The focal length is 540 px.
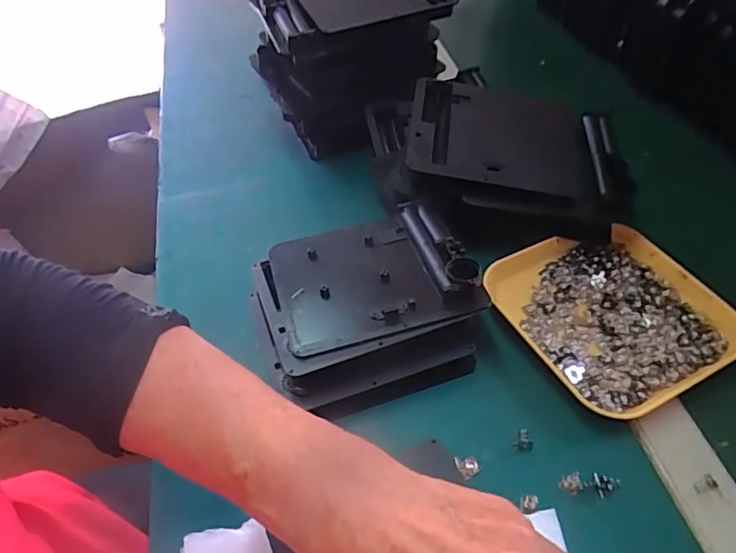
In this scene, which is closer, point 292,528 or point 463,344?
point 292,528

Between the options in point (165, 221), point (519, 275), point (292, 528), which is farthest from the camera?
point (165, 221)

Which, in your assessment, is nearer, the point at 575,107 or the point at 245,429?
the point at 245,429

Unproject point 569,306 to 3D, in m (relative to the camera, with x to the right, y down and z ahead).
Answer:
(0.149, 0.022, 0.403)

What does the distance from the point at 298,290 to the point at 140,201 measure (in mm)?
665

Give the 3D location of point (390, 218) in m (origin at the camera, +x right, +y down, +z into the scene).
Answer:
(0.018, -0.045, 0.427)

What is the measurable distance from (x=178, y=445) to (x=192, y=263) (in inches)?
9.93

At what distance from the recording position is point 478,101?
18.24 inches

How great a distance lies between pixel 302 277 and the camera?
387 millimetres

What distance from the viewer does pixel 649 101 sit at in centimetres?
61.1

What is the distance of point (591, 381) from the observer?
14.21 inches

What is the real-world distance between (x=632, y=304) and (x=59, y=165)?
0.909 m

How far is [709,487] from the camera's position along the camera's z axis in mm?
315

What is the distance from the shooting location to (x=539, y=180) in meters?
0.415

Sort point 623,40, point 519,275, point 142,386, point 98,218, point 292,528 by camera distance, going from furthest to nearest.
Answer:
point 98,218, point 623,40, point 519,275, point 142,386, point 292,528

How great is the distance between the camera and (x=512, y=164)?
1.383ft

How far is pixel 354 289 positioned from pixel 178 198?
22.0 cm

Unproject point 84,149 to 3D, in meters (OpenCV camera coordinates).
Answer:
(-0.462, -0.206, 0.887)

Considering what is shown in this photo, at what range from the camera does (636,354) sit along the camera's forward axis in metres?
0.372

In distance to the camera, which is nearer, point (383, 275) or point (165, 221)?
point (383, 275)

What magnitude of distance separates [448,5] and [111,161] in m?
0.630

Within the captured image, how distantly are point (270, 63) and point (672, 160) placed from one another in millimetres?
392

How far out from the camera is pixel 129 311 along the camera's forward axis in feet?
0.881
